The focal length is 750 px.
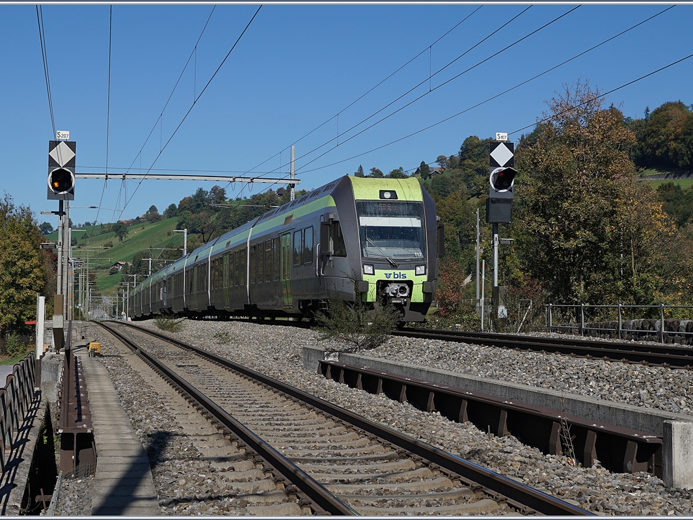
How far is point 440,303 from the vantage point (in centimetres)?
4583

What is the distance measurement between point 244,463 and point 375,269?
11304mm

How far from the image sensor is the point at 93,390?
43.8 ft

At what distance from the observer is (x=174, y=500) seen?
6110 millimetres

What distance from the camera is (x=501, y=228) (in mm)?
64550

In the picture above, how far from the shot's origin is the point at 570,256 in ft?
95.3

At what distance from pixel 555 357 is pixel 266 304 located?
1360 centimetres

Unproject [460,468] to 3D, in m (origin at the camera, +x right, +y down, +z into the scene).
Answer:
(1.02, 1.87, 6.71)

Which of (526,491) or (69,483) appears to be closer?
(526,491)

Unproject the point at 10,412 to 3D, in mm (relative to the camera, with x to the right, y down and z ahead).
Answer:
(-4252, 1937, 9465)

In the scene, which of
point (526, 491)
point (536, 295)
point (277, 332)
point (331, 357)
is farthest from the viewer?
point (536, 295)

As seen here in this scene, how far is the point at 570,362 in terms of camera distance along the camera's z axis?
1279cm

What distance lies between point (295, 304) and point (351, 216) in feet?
14.6

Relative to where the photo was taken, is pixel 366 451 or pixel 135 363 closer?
pixel 366 451

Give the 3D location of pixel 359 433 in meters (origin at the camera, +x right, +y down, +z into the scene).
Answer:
(0.15, 2.04, 8.84)

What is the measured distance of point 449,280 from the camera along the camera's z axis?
196 feet

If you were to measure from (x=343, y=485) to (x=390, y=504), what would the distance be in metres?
0.69

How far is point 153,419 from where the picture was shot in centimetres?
1013

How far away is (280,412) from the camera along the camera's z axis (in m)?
10.8

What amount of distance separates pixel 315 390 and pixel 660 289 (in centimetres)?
2067

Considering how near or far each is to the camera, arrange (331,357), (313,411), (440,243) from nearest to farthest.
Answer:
(313,411) → (331,357) → (440,243)

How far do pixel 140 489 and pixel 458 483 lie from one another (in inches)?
107
